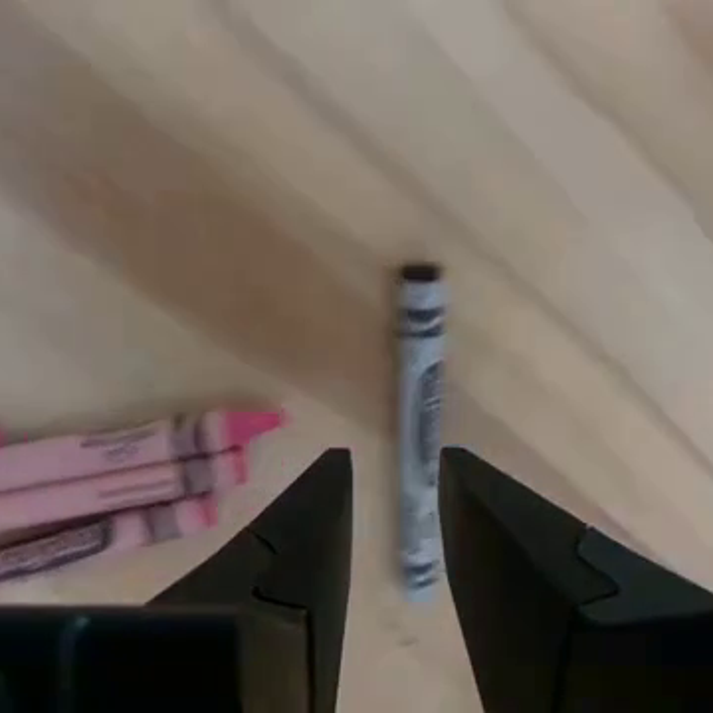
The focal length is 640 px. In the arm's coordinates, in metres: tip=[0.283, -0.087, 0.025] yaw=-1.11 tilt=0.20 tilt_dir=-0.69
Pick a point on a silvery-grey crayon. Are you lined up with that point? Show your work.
Silvery-grey crayon: at (420, 327)
Where the gripper would land: (360, 404)
Gap right in the image ≈ 0.011 m
Gap up in the image ≈ 0.018 m
Image right, in the arm's axes = (cos(yaw), sin(yaw)) = (cos(-1.11), sin(-1.11)) = (0.445, -0.896)
Image up, in the arm's axes = (-sin(yaw), cos(yaw)) = (0.896, 0.445)
Move = gap right * image right + gap up * image up = 0.011 * (0.445, -0.896) + 0.018 * (0.896, 0.445) = (0.021, -0.002) m
Target = tip + move = (0.283, -0.087) + (0.021, -0.002) = (0.304, -0.089) m
Distance to move = sqrt(0.021^2 + (-0.002)^2) = 0.021 m
Lined up (within 0.02 m)? 0.021 >= 0.02, so no
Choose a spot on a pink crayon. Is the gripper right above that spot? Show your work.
Pink crayon: at (42, 462)
Where the gripper would land: (360, 404)
Gap right in the image ≈ -0.064 m
Gap up in the image ≈ -0.004 m
Image right, in the arm's axes = (cos(yaw), sin(yaw)) = (cos(-1.11), sin(-1.11)) = (0.445, -0.896)
Image up, in the arm's axes = (-sin(yaw), cos(yaw)) = (0.896, 0.445)
Move = gap right * image right + gap up * image up = -0.064 * (0.445, -0.896) + (-0.004) * (0.896, 0.445) = (-0.032, 0.056) m
Target = tip + move = (0.283, -0.087) + (-0.032, 0.056) = (0.251, -0.031) m
Distance to move = sqrt((-0.032)^2 + 0.056^2) = 0.064 m
Lined up (within 0.02 m)? 0.064 >= 0.02, so no
